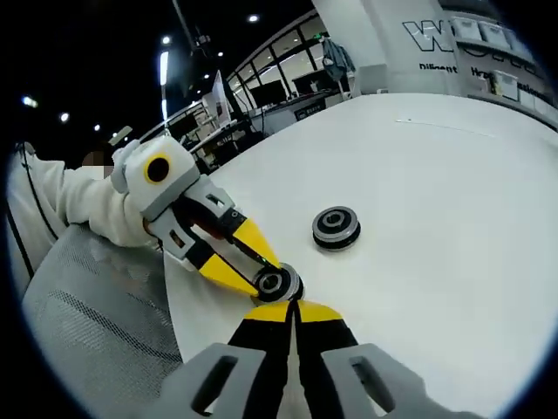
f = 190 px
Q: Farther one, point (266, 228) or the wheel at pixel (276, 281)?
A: point (266, 228)
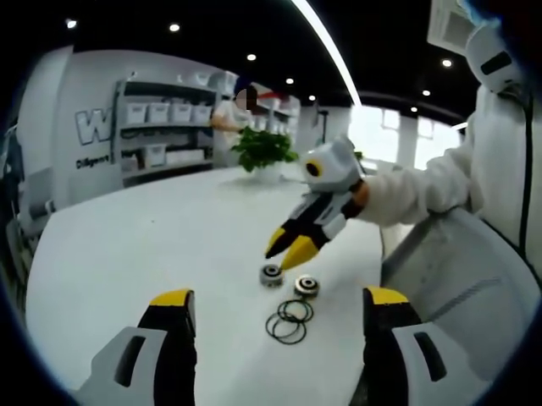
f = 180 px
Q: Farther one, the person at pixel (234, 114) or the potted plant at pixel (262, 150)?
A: person
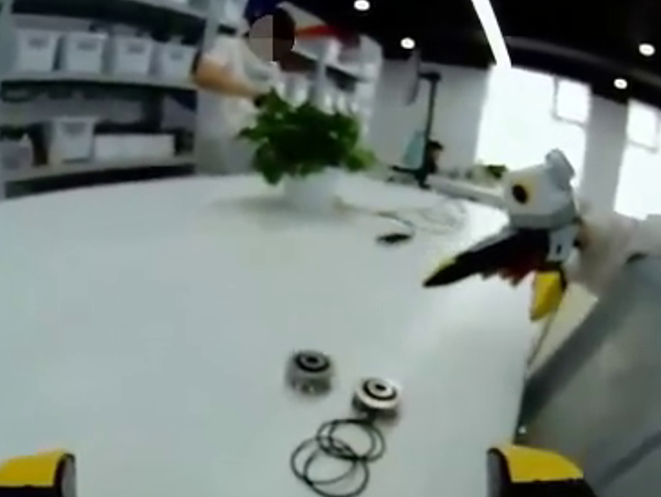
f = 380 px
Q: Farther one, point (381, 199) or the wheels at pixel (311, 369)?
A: point (381, 199)
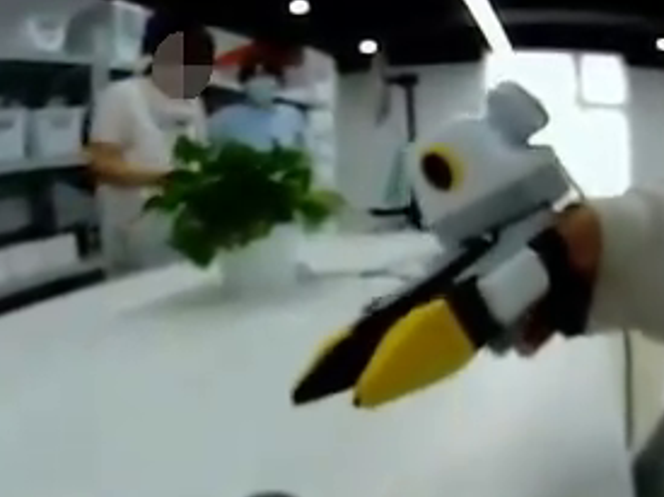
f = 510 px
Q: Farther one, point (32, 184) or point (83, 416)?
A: point (32, 184)
